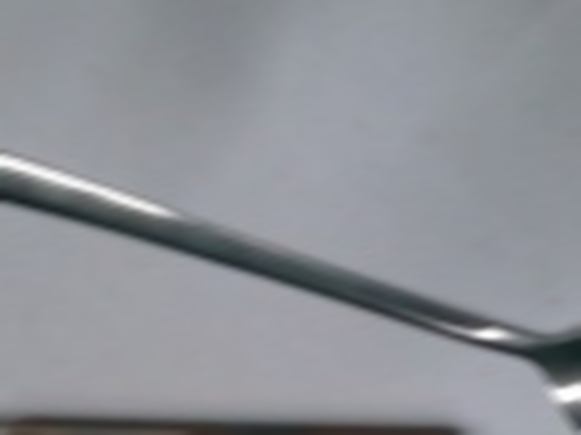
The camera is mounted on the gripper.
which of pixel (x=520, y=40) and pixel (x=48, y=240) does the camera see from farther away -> It would be pixel (x=48, y=240).
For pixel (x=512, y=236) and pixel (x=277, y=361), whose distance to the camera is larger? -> That would be pixel (x=277, y=361).
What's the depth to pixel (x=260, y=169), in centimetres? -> Close to 16cm.
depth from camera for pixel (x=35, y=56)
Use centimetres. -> Around 16cm.
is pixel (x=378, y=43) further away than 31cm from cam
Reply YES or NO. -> NO
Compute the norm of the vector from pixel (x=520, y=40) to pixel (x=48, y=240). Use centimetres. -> Roughly 10cm.
